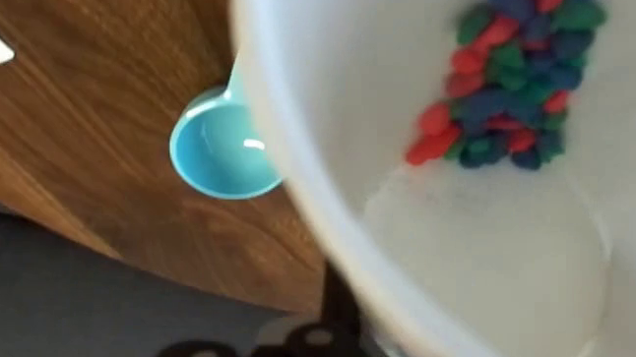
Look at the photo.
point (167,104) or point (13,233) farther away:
point (13,233)
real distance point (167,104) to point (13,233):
1.23 meters
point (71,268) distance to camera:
1.46 meters
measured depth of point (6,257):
1.45 meters
